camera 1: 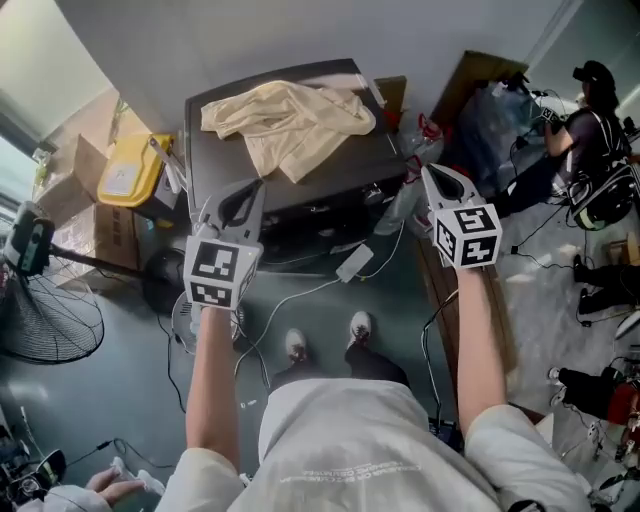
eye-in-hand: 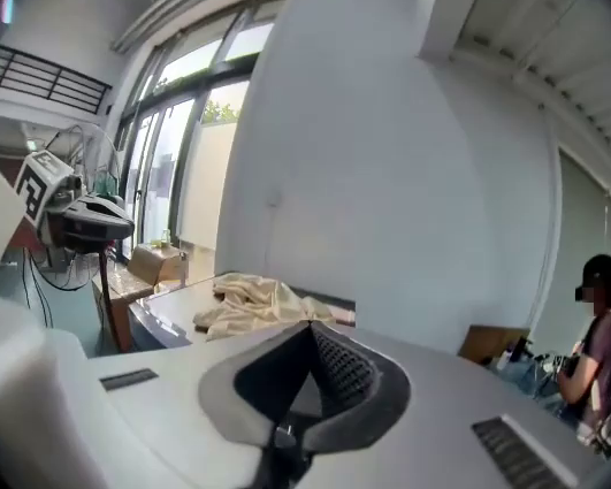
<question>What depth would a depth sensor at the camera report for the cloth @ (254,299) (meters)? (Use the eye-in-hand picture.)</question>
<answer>0.505 m</answer>
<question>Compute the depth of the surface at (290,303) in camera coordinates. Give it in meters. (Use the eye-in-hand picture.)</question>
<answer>0.470 m</answer>
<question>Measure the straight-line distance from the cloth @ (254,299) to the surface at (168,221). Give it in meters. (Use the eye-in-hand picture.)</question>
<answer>1.699 m</answer>
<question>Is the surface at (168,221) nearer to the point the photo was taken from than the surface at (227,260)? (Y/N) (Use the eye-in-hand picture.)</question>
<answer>N</answer>
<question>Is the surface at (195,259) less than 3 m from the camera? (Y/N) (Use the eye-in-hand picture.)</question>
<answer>Y</answer>
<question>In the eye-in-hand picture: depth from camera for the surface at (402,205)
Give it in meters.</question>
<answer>0.788 m</answer>
